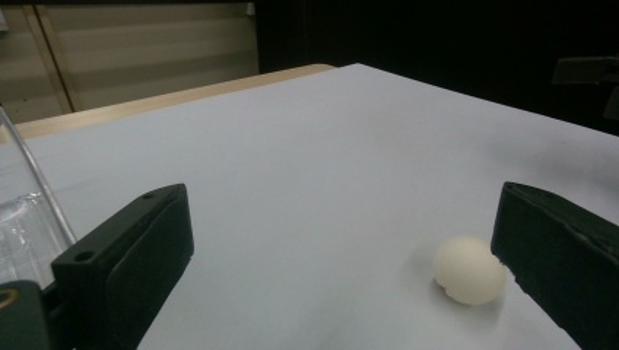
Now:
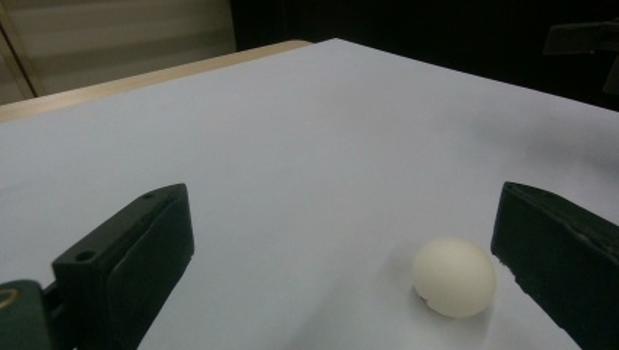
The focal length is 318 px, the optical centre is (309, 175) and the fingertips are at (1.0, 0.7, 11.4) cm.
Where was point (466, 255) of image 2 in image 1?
[480, 251]
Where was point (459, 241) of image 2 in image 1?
[474, 240]
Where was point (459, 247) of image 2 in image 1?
[474, 244]
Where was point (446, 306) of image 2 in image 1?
[462, 294]
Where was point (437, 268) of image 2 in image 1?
[455, 260]
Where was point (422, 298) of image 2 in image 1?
[442, 287]
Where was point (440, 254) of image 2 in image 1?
[458, 249]
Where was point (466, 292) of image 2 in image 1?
[480, 280]
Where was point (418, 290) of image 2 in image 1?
[438, 281]
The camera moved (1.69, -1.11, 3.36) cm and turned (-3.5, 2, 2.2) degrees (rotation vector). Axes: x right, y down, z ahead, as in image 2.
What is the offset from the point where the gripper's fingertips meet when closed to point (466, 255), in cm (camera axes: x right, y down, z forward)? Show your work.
Match in image 1: (480, 251)
Lens distortion: small
With the camera's turn undone = (480, 251) rotated by (3.5, -2, -2.2) degrees = (466, 223)
Disparity in y = 223 - 255 = -32 px
Pixels from centre = 223 - 175 = 48 px
Depth = (focal length * move down - pixels from centre * move ahead) / disparity = (318 * (-1.11) - 48 * 3.36) / (-32) = (-352.98 - 161.28) / (-32) = -514.26 / (-32) = 16.1 cm
Right of the camera = (x - centre x) * depth / focal length = (466 - 309) * 16.1 / 318 = 7.9 cm
Down from the camera = (y - centre y) * depth / focal length = (255 - 175) * 16.1 / 318 = 4.1 cm
Offset = (right, down, depth) - fingertips = (7.9, 4.1, 16.1) - (1.0, 0.7, 11.4) = (6.9, 3.4, 4.7) cm
If I closed now, would that point be between the fingertips? no
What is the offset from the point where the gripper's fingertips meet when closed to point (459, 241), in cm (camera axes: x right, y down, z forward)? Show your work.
Match in image 1: (474, 240)
Lens distortion: small
With the camera's turn undone = (474, 240) rotated by (3.5, -2, -2.2) degrees = (461, 213)
Disparity in y = 213 - 241 = -28 px
Pixels from centre = 213 - 175 = 38 px
Depth = (focal length * move down - pixels from centre * move ahead) / disparity = (318 * (-1.11) - 38 * 3.36) / (-28) = (-352.98 - 127.68) / (-28) = -480.66 / (-28) = 17.2 cm
Right of the camera = (x - centre x) * depth / focal length = (459 - 309) * 17.2 / 318 = 8.1 cm
Down from the camera = (y - centre y) * depth / focal length = (241 - 175) * 17.2 / 318 = 3.6 cm
Offset = (right, down, depth) - fingertips = (8.1, 3.6, 17.2) - (1.0, 0.7, 11.4) = (7.1, 2.9, 5.8) cm
If I closed now, would that point be between the fingertips? no
